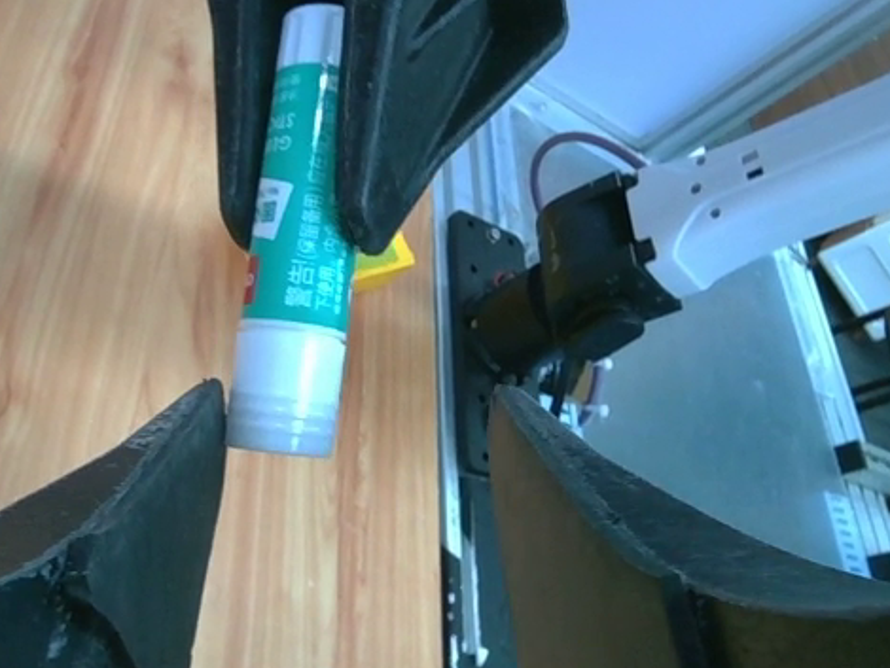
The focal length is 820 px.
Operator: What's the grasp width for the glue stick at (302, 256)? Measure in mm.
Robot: 15 millimeters
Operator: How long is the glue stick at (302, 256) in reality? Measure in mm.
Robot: 80 millimeters
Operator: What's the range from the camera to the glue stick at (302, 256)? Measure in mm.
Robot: 141 millimeters
